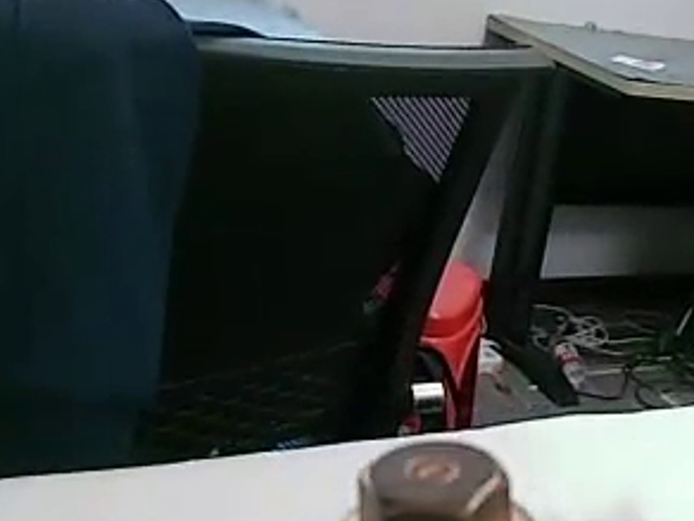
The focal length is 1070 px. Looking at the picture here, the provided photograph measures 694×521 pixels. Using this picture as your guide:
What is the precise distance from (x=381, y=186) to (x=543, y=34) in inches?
70.48

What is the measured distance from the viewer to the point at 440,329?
1.391m

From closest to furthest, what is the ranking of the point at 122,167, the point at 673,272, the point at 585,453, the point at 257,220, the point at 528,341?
the point at 122,167 → the point at 585,453 → the point at 257,220 → the point at 528,341 → the point at 673,272

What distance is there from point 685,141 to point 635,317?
0.435 m

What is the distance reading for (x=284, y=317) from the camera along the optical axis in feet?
2.302

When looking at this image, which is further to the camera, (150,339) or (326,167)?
(326,167)

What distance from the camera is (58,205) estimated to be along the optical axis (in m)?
0.488

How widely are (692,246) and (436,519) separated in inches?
102.87

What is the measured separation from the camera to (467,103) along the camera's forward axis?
2.231ft

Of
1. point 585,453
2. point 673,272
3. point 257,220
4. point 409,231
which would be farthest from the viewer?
point 673,272

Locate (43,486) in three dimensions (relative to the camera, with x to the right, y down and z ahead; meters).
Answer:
(-0.134, 0.101, 0.498)

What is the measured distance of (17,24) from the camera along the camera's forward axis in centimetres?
48.1

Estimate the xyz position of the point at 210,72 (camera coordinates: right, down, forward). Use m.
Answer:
(-0.068, -0.094, 0.563)

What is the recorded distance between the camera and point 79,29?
0.489 metres

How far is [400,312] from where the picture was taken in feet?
2.517

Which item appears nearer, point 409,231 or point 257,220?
point 257,220

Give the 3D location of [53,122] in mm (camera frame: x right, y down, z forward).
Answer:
(-123, -58, 483)

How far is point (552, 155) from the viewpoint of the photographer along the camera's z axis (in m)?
2.315

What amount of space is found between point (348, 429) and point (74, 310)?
0.347m

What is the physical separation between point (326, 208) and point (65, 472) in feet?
0.751

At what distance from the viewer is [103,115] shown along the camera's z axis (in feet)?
1.610

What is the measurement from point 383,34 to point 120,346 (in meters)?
1.987

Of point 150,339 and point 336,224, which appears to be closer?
point 150,339
